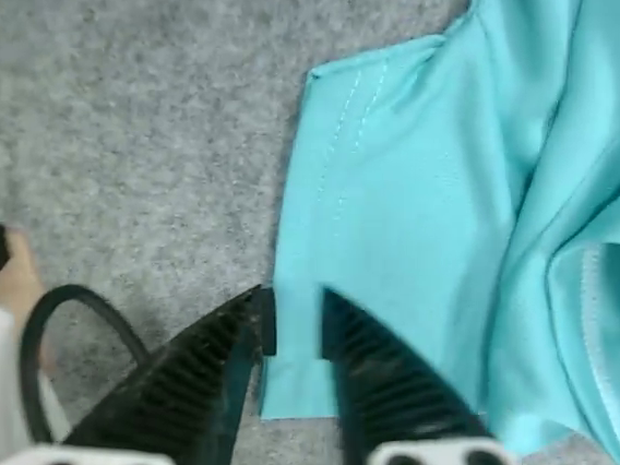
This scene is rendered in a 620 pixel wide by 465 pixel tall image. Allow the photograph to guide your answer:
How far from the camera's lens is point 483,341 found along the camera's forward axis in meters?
0.161

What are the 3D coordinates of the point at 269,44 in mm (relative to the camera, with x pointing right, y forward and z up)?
(-10, 118, 45)

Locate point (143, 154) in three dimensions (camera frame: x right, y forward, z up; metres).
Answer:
(-0.041, 0.123, 0.019)

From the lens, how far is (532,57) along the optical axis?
0.417ft

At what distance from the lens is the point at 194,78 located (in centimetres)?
11.8

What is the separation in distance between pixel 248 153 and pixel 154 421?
6.9 centimetres

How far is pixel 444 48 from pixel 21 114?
0.101 metres

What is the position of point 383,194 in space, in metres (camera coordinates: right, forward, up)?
(0.020, 0.137, 0.010)

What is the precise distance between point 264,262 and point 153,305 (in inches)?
1.32

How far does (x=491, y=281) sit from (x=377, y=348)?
0.064 m

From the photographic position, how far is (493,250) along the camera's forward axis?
149mm

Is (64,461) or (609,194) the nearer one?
(64,461)

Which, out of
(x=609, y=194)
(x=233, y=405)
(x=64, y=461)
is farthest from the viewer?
(x=609, y=194)

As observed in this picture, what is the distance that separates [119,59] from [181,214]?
0.040 m

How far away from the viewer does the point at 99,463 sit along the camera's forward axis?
0.073 metres

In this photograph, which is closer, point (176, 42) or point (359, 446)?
point (359, 446)

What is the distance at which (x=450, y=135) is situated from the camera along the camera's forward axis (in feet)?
0.434

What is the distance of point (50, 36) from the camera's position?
109mm

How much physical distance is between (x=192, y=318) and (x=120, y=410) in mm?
58

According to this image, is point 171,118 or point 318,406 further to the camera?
point 318,406

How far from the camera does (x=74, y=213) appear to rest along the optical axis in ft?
0.414

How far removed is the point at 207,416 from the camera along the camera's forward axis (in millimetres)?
87

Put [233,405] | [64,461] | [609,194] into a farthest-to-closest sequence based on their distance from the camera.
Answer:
[609,194], [233,405], [64,461]
